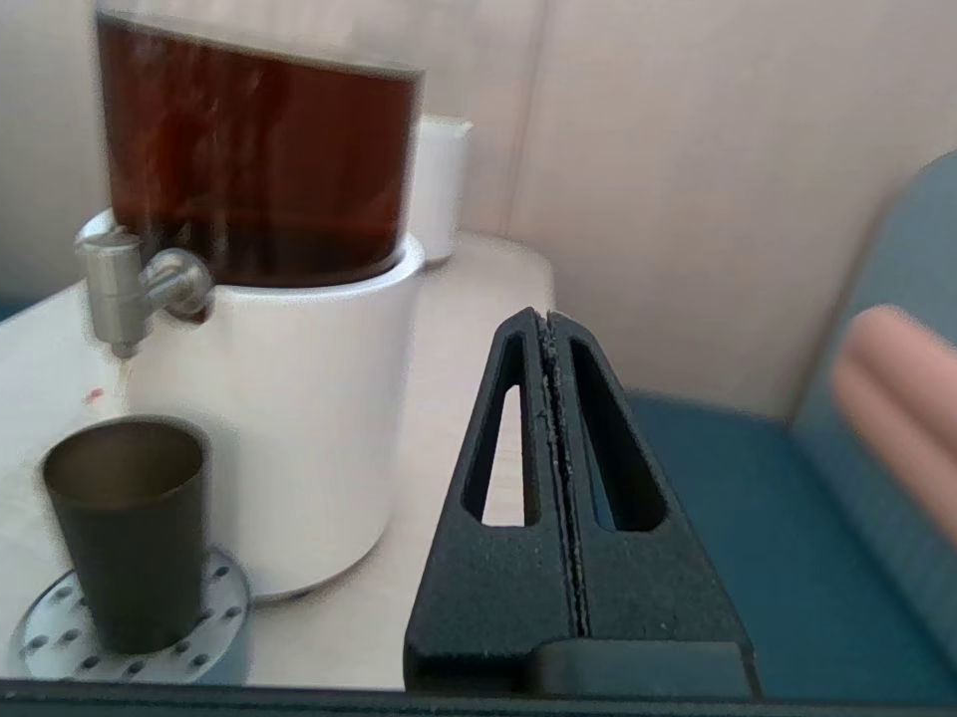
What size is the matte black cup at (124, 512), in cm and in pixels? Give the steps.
Real size: about 12.7 cm
Opposite edges: (124, 418), (124, 653)
Size in pixels = 653 - 418 = 235 px
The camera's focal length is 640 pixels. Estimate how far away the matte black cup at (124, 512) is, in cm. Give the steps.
Depth = focal length * real size / size in pixels = 640 * 12.7 / 235 = 34.6 cm
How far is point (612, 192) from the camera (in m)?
1.300
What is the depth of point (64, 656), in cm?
34.0
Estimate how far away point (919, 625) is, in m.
0.931
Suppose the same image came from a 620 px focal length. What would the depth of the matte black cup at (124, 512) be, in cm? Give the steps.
Depth = focal length * real size / size in pixels = 620 * 12.7 / 235 = 33.5 cm
